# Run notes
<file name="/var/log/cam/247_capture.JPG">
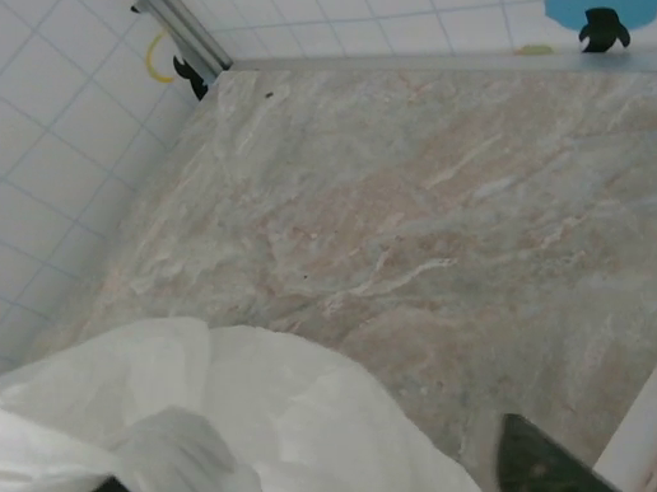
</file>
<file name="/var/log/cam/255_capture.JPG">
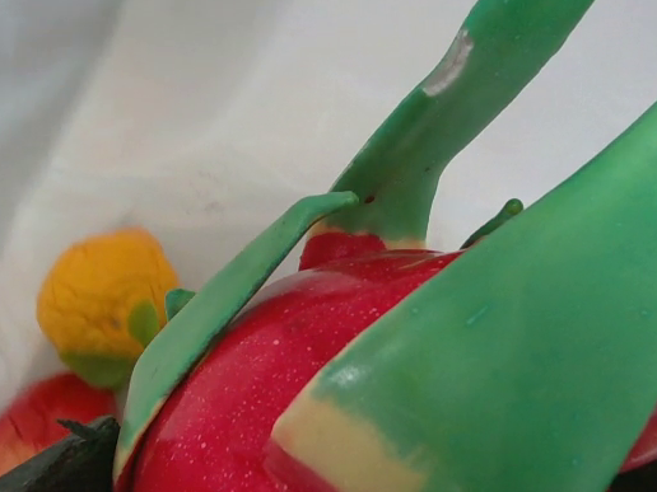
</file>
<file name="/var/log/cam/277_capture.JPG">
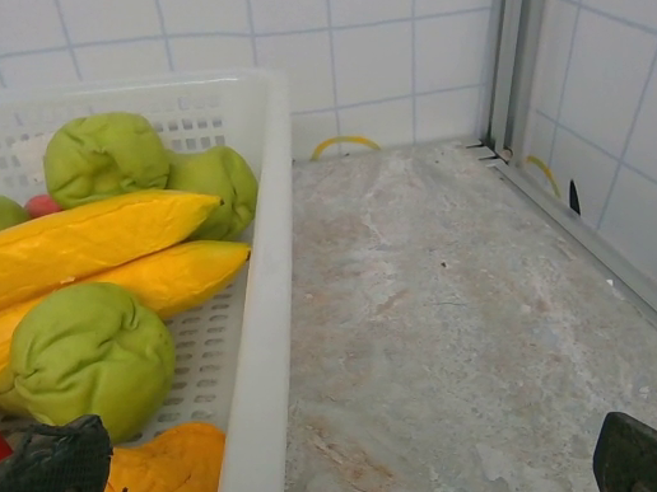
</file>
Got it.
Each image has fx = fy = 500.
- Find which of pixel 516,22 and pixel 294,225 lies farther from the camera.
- Pixel 516,22
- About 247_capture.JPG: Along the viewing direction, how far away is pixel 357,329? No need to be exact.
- 40 cm
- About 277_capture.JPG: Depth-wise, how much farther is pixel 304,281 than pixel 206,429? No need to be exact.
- 12 cm
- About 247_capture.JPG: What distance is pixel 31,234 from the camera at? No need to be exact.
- 68 cm
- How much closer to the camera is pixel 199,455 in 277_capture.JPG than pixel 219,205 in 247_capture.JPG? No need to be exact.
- 40 cm
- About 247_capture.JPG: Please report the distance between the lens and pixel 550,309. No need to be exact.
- 33 cm
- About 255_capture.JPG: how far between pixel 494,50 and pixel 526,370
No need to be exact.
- 6 cm
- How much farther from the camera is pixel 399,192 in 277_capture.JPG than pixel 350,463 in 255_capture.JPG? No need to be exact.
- 34 cm
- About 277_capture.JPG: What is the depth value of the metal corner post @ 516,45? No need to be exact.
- 46 cm
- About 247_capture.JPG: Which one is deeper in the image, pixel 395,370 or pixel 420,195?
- Pixel 420,195
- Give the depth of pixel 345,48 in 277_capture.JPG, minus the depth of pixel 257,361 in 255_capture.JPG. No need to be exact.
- 38 cm
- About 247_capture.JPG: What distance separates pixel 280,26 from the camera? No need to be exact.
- 66 cm
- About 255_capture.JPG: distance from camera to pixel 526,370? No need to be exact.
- 6 cm
